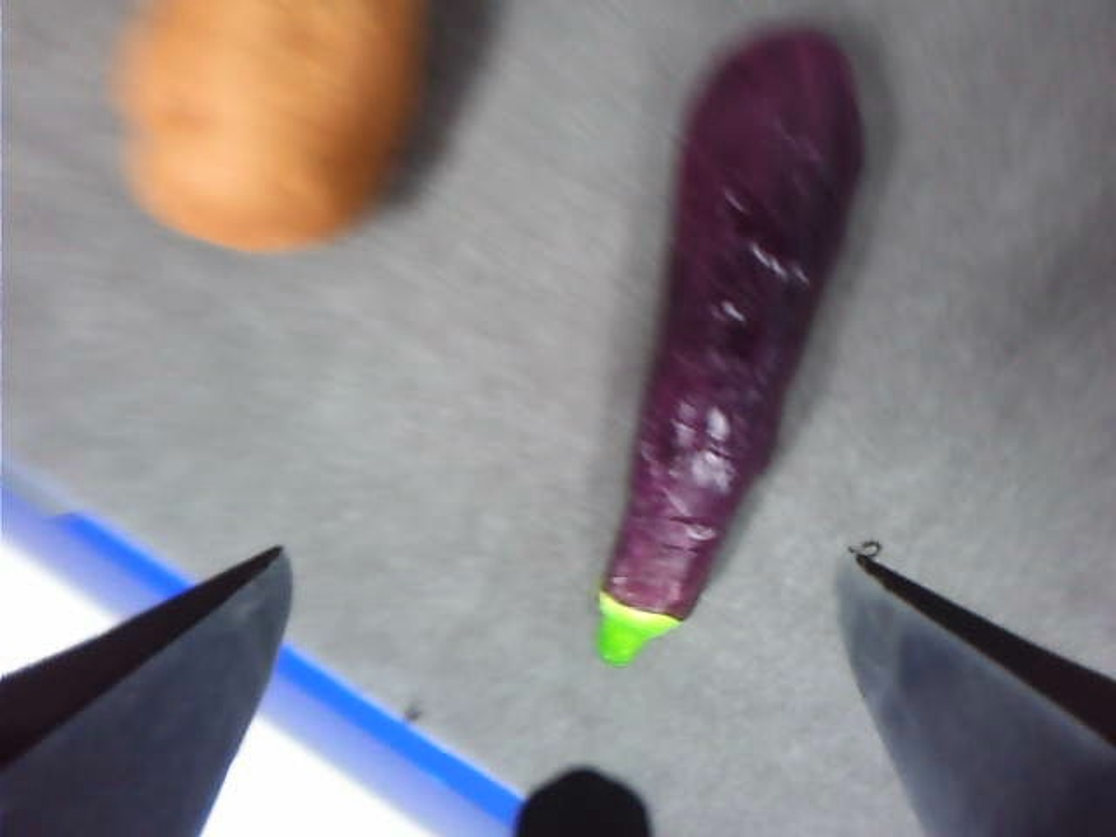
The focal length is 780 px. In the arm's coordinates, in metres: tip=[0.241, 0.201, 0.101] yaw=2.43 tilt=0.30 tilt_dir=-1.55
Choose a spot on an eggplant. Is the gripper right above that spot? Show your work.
Eggplant: at (773, 147)
Spot straight below the gripper: (624, 478)
Error right in the picture ~ 0.032 m
Error up in the picture ~ 0.079 m
Picture right, in the arm's axes = (cos(yaw), sin(yaw)) = (cos(2.43), sin(2.43)) = (-0.757, 0.653)
Picture up, in the arm's axes = (-sin(yaw), cos(yaw)) = (-0.653, -0.757)
Move = error right * picture right + error up * picture up = 0.032 * (-0.757, 0.653) + 0.079 * (-0.653, -0.757) = (-0.076, -0.039) m
Goal = tip + move = (0.241, 0.201) + (-0.076, -0.039) = (0.165, 0.162) m
Distance to move = sqrt((-0.076)**2 + (-0.039)**2) = 0.085 m
Lined up (within 0.02 m)? 0.085 >= 0.02, so no
